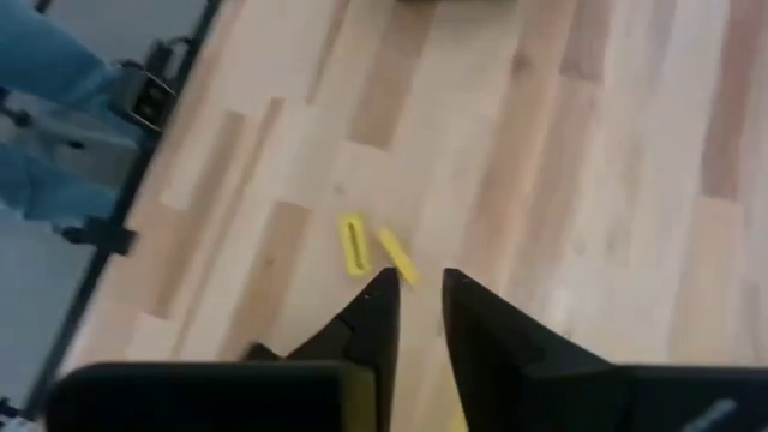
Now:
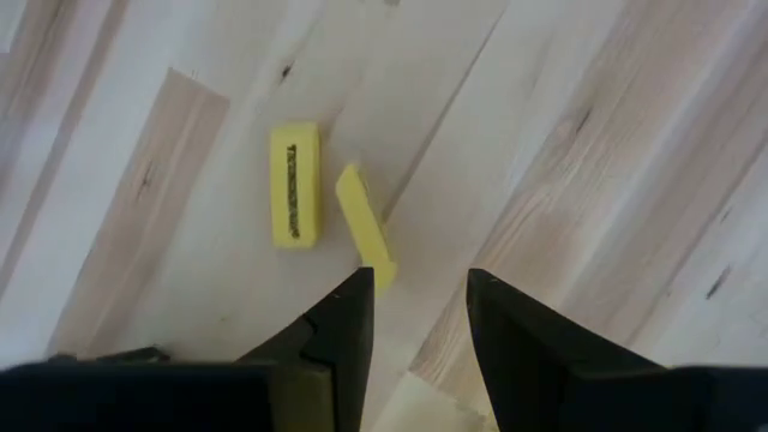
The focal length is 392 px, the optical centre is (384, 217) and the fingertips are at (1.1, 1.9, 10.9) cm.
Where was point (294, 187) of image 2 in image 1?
[355, 243]
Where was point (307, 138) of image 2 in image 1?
[358, 219]
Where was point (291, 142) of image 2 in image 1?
[349, 221]
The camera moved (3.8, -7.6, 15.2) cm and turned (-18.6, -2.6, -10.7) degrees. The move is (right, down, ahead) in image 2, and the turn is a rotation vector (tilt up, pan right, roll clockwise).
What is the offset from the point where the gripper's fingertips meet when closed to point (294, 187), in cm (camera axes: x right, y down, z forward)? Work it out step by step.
Match in image 1: (355, 243)
Lens distortion: small
Without the rotation = (355, 243) rotated by (18.6, 2.6, 10.7) degrees = (380, 110)
Disparity in x = 380 - 294 = 86 px
Pixels from centre = 380 - 384 = -4 px
Depth = (focal length · move right - pixels from centre · move ahead) / disparity = (392 · 3.8 - (-4) · 15.2) / 86 = (1489.6 - (-60.8)) / 86 = 1550.4 / 86 = 18.0 cm
Right of the camera = (x - centre x) · depth / focal length = (294 - 384) · 18.0 / 392 = -4.1 cm
Down from the camera = (y - centre y) · depth / focal length = (187 - 217) · 18.0 / 392 = -1.4 cm
From the fingertips = (right, down, depth) - fingertips = (-4.1, -1.4, 18.0) - (1.1, 1.9, 10.9) = (-5.2, -3.3, 7.1) cm
Between the fingers? no
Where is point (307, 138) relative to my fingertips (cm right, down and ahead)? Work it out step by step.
Match in image 1: (358, 219)
Lens distortion: small
Without the rotation = (358, 219) rotated by (18.6, 2.6, 10.7) degrees = (387, 85)
Disparity in x = 387 - 307 = 80 px
Pixels from centre = 387 - 384 = 3 px
Depth = (focal length · move right - pixels from centre · move ahead) / disparity = (392 · 3.8 - 3 · 15.2) / 80 = (1489.6 - 45.6) / 80 = 1444 / 80 = 18.1 cm
Right of the camera = (x - centre x) · depth / focal length = (307 - 384) · 18.1 / 392 = -3.6 cm
Down from the camera = (y - centre y) · depth / focal length = (138 - 217) · 18.1 / 392 = -3.6 cm
From the fingertips = (right, down, depth) - fingertips = (-3.6, -3.6, 18.1) - (1.1, 1.9, 10.9) = (-4.7, -5.5, 7.2) cm
Between the fingers? no
